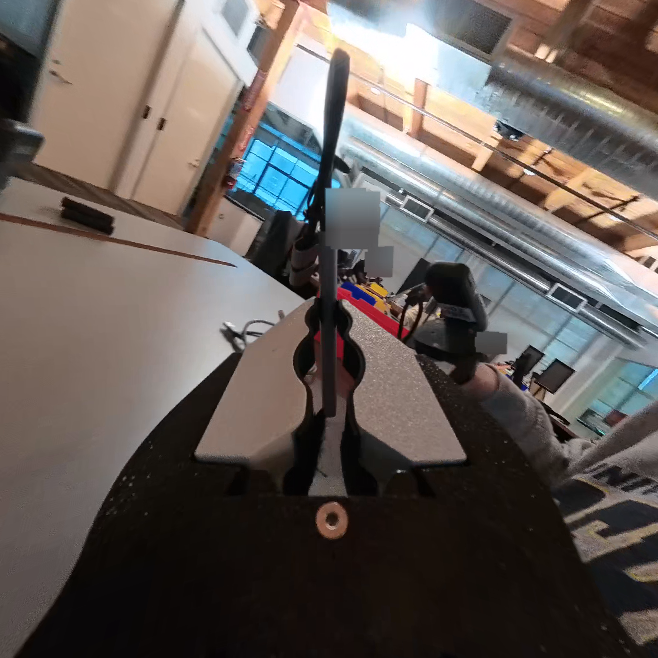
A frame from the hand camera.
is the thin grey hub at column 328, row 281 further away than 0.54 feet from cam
No.
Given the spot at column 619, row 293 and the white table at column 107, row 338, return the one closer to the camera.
The white table at column 107, row 338 sits closer.
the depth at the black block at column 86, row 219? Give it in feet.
It's about 1.3 feet away.
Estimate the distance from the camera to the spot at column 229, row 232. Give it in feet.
Looks like 14.5 feet.
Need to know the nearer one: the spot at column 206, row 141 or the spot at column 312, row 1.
The spot at column 312, row 1 is nearer the lens.
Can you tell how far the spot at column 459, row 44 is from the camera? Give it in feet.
Around 6.5 feet.
